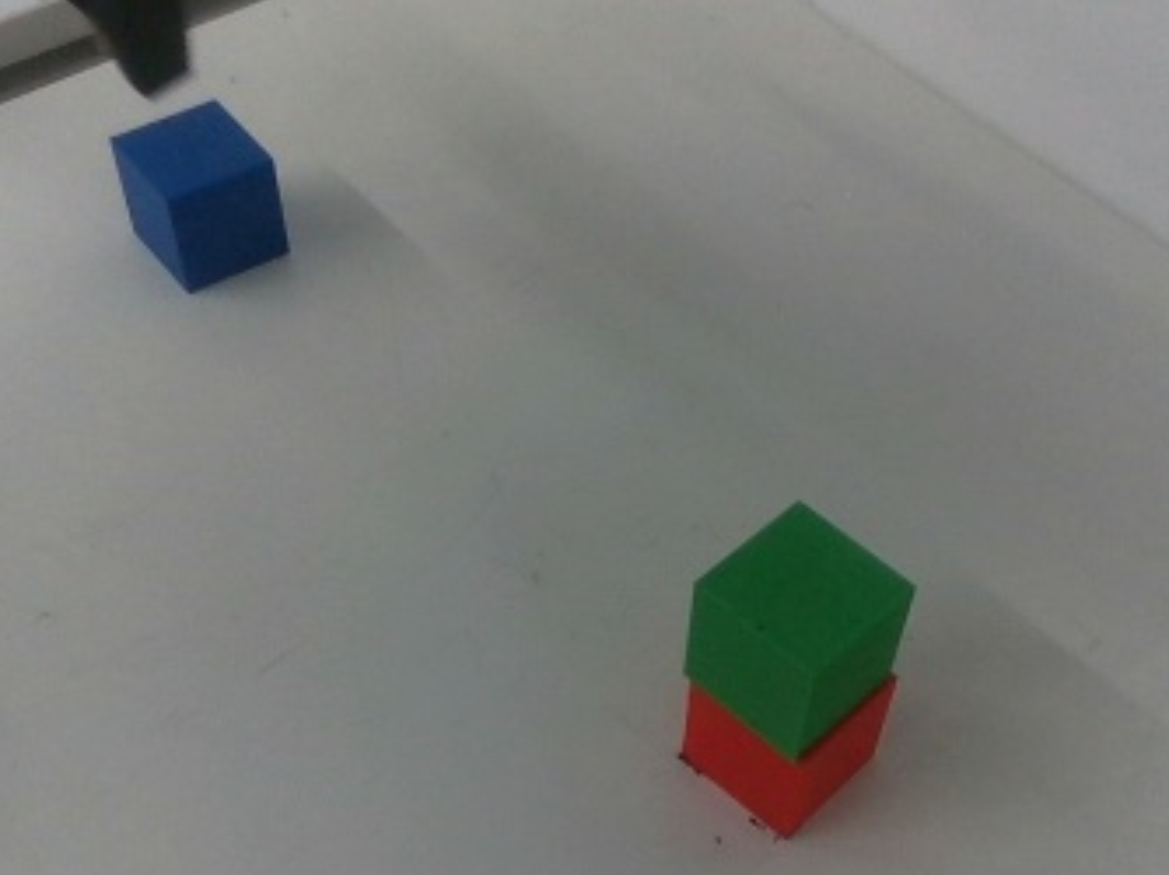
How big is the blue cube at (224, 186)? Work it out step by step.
Actual size ≈ 6.6 cm
Edge pixels: (135, 220), (276, 168)
Size in pixels = √((276 − 135)² + (220 − 168)²) = 150 px
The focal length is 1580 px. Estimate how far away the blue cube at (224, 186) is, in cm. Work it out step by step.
Depth = focal length × actual size ÷ size in pixels = 1580 × 6.6 ÷ 150 = 69.5 cm
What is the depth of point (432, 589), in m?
0.597
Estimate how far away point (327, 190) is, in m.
0.720
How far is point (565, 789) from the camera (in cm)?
55.1
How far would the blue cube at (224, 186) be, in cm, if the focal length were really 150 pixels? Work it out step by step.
Depth = focal length × actual size ÷ size in pixels = 150 × 6.6 ÷ 150 = 6.6 cm
